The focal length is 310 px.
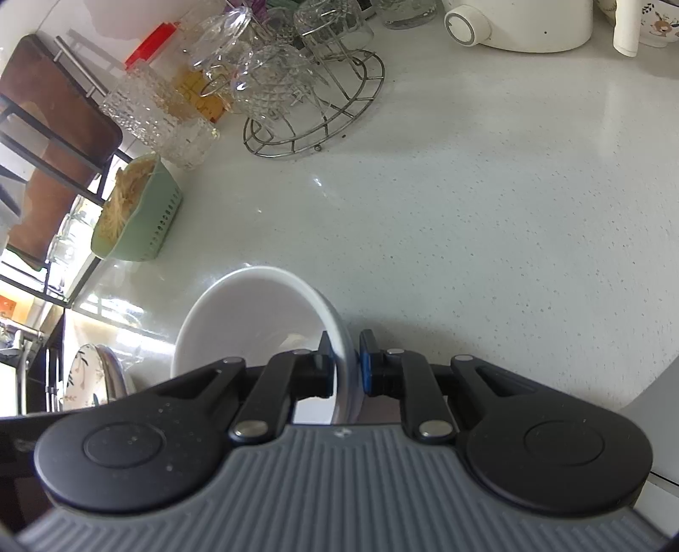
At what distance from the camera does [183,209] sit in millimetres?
337

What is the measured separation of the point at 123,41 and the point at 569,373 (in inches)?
24.67

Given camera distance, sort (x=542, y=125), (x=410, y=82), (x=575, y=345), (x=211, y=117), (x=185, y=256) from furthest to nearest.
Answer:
(x=211, y=117) → (x=185, y=256) → (x=410, y=82) → (x=542, y=125) → (x=575, y=345)

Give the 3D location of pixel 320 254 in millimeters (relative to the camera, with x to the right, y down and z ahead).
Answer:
(-16, -3, 223)

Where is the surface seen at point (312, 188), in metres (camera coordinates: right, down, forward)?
(-0.025, -0.059, 0.253)

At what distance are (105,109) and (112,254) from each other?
17.9 centimetres

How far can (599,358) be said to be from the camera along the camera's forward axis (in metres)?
0.12

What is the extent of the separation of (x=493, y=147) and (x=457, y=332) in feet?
0.43

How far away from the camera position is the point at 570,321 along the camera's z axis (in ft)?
0.44

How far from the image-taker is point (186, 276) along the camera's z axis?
0.29 meters

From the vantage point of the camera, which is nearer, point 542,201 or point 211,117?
point 542,201

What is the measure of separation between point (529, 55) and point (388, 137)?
6.62 inches

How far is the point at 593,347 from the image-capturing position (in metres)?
0.12

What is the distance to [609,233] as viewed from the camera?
13.8 cm

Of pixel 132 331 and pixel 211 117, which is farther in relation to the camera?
pixel 211 117

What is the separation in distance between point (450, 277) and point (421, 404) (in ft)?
0.40

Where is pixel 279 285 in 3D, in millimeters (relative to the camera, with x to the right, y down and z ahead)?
(-31, 13, 152)

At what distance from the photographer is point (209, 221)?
302mm

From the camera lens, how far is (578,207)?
0.501ft

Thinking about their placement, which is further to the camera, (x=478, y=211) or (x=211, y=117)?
(x=211, y=117)

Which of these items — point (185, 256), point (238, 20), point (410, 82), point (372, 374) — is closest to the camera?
point (372, 374)

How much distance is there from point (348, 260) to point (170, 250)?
0.23 m

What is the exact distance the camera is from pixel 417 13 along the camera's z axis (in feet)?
0.90
